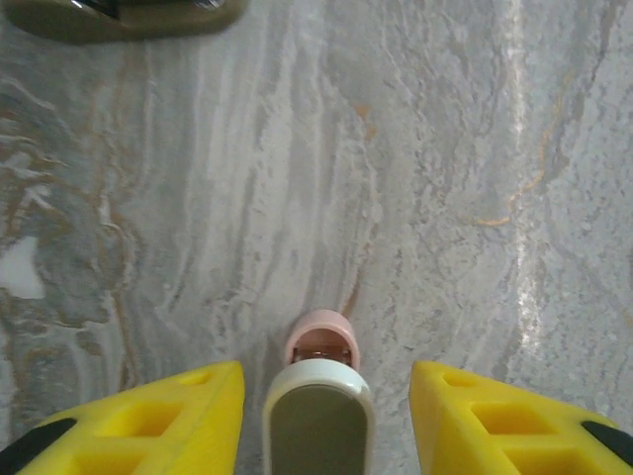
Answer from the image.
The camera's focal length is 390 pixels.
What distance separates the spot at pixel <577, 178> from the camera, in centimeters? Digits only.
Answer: 12.3
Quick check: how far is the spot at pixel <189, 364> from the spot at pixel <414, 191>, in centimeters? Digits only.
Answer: 9.6
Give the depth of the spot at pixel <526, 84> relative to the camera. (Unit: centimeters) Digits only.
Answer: 12.1
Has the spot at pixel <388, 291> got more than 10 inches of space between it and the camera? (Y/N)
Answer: N
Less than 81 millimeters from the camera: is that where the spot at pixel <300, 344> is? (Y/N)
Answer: N
